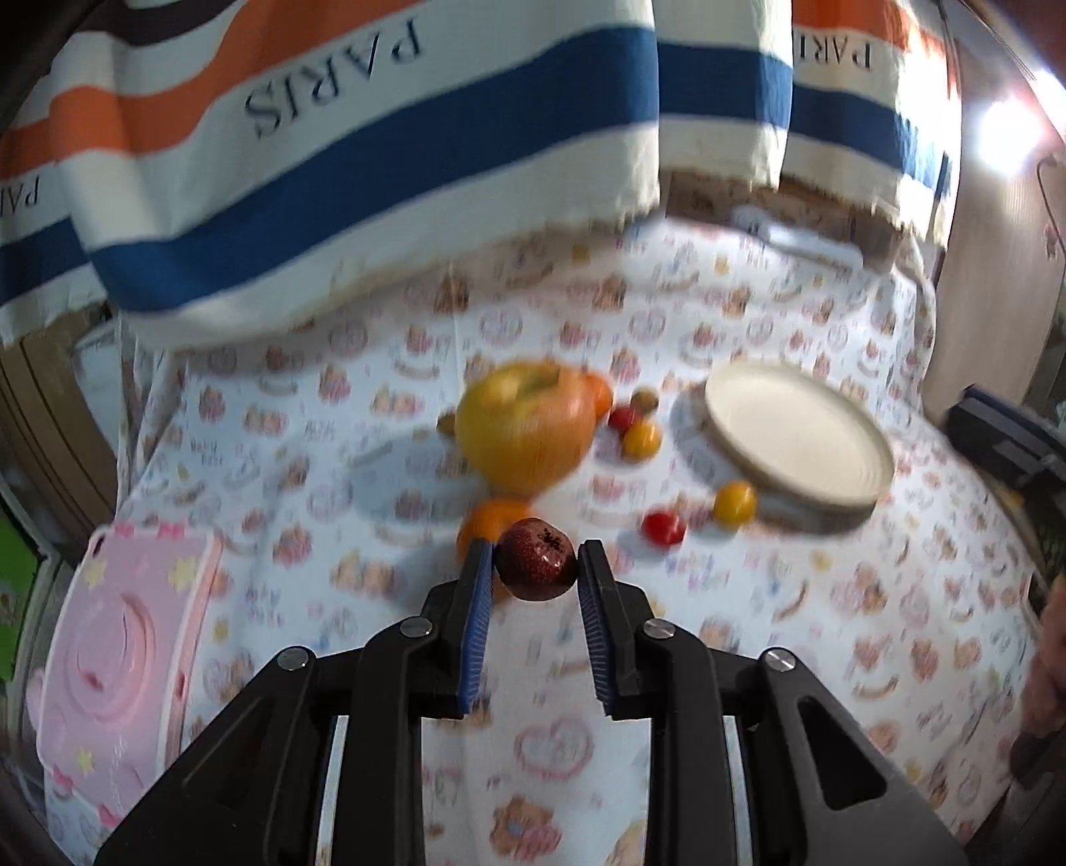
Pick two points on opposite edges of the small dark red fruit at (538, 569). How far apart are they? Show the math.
Actual size ≈ 2.6 cm
Endpoints: (521, 519), (549, 600)
Size in the image = √((549 − 521)² + (600 − 519)²) = 86 px
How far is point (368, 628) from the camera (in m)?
0.191
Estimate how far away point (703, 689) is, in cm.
5.4
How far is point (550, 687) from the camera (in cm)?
17.1
